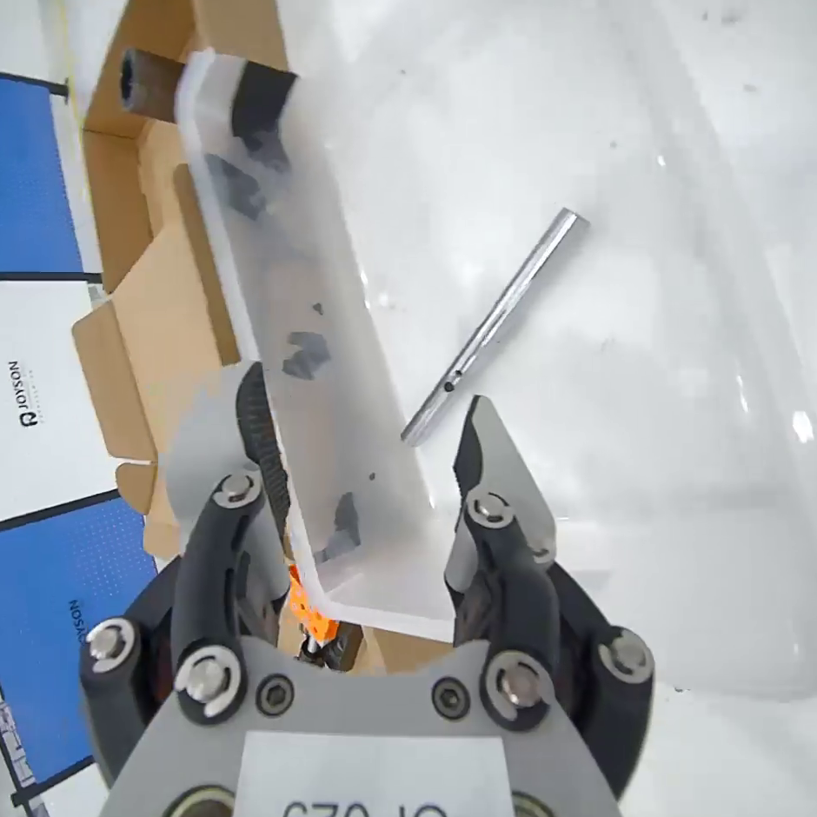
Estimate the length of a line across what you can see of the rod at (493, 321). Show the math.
Real span: about 15.2 cm
Edges: (405, 441), (574, 213)
Span in the image = sqrt((574 - 405)^2 + (441 - 213)^2) = 284 px
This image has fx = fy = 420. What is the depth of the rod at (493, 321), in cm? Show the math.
Distance = focal length * real span / span in the image = 420 * 15.2 / 284 = 22.5 cm
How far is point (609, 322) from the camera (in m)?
0.182
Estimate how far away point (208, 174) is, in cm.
22.8
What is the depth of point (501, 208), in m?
0.208
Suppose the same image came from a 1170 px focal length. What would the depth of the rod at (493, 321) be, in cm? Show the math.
Distance = focal length * real span / span in the image = 1170 * 15.2 / 284 = 62.6 cm
